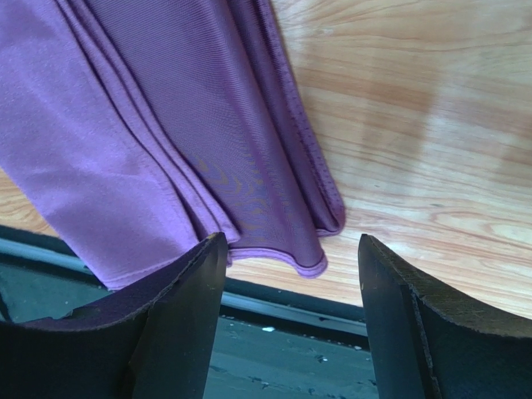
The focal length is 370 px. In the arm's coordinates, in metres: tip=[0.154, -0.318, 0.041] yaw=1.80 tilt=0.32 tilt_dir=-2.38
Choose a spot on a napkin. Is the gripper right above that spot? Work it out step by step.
Napkin: at (179, 115)
Spot straight below the gripper: (303, 200)
Error right in the image ≈ -0.056 m
Error up in the image ≈ 0.037 m
Image right, in the arm's axes = (cos(yaw), sin(yaw)) = (cos(1.80), sin(1.80)) = (-0.227, 0.974)
Image up, in the arm's axes = (-sin(yaw), cos(yaw)) = (-0.974, -0.227)
Move = error right × image right + error up × image up = -0.056 × (-0.227, 0.974) + 0.037 × (-0.974, -0.227) = (-0.023, -0.063) m
New position = tip + move = (0.154, -0.318) + (-0.023, -0.063) = (0.131, -0.381) m
Distance to move = √((-0.023)² + (-0.063)²) = 0.067 m
Lined up (within 0.02 m)? 0.067 ≥ 0.02, so no
